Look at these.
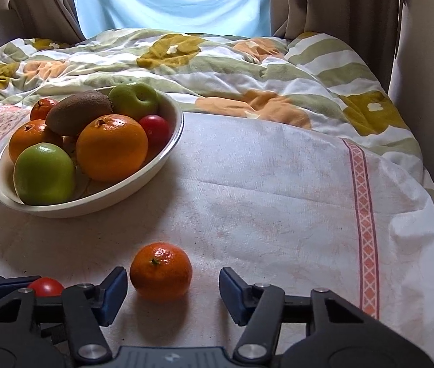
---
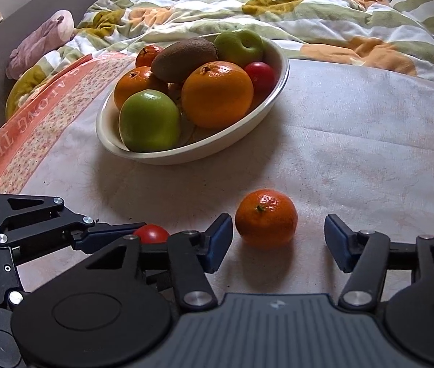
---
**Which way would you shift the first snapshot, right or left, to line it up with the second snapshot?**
right

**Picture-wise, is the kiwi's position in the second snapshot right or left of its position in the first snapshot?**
right

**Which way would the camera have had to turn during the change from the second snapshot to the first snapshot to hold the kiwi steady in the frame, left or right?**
left

